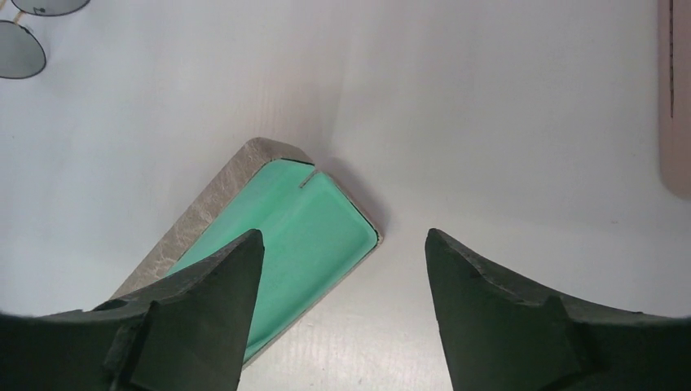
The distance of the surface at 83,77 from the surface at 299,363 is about 12.9 in.
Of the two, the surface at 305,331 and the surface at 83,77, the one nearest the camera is the surface at 305,331.
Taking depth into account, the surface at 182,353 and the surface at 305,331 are 7.4 in apart.
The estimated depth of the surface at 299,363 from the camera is 10.0 in.
